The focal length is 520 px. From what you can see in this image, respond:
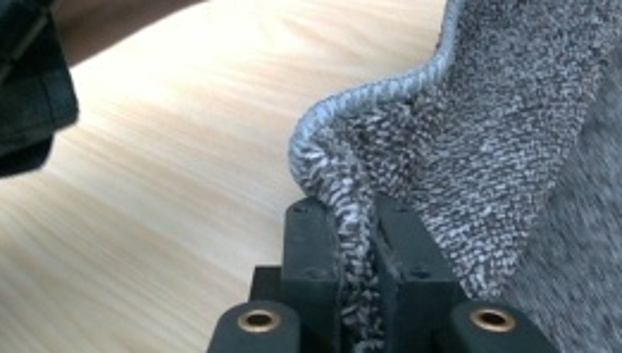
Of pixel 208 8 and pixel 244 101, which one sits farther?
pixel 208 8

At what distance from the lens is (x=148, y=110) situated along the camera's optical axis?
0.255 m

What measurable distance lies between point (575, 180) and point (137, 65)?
0.224 m

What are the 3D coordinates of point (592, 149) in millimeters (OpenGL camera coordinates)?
(108, 10, -202)

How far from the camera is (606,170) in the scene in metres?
0.193

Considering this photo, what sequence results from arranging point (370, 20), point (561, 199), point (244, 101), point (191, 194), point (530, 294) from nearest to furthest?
point (530, 294) < point (561, 199) < point (191, 194) < point (244, 101) < point (370, 20)

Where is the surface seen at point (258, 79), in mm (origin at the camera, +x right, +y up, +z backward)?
(-27, 48, -263)

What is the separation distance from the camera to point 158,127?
24.5cm

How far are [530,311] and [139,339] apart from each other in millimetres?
124

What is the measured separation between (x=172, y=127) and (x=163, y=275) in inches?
3.36

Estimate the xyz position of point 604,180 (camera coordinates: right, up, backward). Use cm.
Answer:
(10.7, -0.1, -19.0)

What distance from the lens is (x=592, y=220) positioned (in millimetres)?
178

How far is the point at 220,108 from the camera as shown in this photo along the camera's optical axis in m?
0.249

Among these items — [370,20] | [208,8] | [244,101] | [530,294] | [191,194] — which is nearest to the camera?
[530,294]

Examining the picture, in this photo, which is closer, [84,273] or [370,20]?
[84,273]

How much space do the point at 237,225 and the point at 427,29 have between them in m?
0.153

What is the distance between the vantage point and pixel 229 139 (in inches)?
9.14

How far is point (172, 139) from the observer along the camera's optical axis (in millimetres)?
237

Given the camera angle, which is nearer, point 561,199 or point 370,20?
point 561,199

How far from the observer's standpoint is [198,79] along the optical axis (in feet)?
0.883

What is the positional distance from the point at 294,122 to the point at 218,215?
5.9 cm

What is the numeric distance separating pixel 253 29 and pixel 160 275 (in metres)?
0.168

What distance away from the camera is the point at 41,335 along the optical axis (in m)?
0.171
